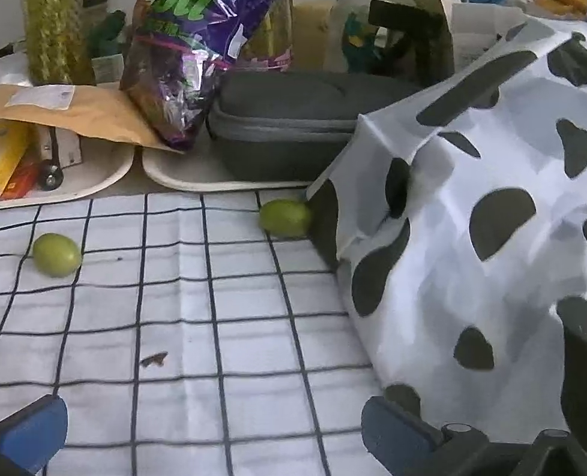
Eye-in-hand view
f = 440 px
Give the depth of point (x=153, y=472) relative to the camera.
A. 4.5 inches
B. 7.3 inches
B
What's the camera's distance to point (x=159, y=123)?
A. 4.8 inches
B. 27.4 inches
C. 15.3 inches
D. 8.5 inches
C
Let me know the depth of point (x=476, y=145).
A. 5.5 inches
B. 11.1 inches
B
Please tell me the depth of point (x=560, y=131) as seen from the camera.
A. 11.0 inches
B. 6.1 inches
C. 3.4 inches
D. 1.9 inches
A
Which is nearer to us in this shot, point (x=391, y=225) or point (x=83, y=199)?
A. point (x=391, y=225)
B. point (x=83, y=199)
A
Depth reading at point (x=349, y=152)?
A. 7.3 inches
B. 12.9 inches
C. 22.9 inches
B
